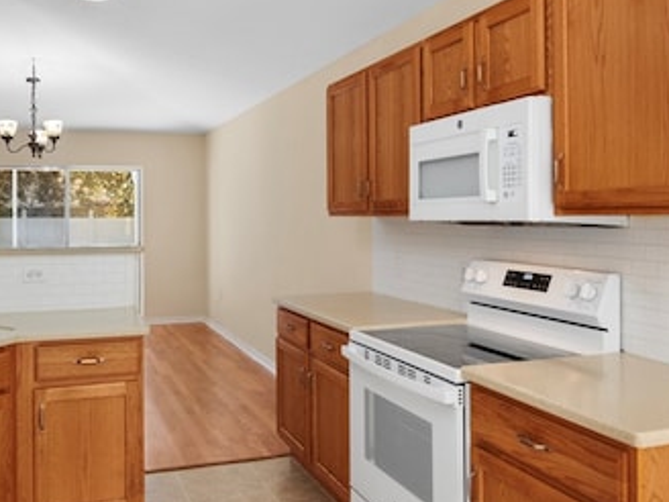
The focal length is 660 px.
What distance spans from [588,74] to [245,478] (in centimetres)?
254

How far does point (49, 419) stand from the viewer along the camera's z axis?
262 centimetres

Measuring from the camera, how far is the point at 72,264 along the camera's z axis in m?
3.09

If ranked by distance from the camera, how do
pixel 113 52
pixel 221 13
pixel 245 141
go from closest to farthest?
1. pixel 221 13
2. pixel 113 52
3. pixel 245 141

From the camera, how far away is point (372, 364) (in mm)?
2454

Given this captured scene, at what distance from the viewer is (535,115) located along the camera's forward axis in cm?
210

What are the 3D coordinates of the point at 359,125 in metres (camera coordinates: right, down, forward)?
(0.12, -0.64, 3.34)

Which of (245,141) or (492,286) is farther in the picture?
(245,141)

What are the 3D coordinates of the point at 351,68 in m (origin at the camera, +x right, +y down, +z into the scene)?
(0.10, -1.16, 4.15)

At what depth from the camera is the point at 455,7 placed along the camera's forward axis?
309 centimetres

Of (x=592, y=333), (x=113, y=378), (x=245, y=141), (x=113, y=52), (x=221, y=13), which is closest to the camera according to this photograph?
(x=592, y=333)

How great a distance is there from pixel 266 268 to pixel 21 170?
12.2 ft

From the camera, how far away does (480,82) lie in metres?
2.41

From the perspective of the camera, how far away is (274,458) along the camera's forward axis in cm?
373

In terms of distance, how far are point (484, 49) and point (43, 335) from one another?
2.02m

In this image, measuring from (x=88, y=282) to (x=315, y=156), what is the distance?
209 centimetres

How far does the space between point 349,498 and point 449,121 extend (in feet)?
5.21

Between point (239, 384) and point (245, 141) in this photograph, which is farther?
point (245, 141)

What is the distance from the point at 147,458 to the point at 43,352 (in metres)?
1.34

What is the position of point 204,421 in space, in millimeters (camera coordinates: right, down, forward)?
(-861, 1112, 4323)

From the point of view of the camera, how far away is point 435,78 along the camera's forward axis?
8.81 ft

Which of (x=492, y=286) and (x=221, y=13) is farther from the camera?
(x=221, y=13)

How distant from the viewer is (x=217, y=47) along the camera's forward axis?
4571 millimetres
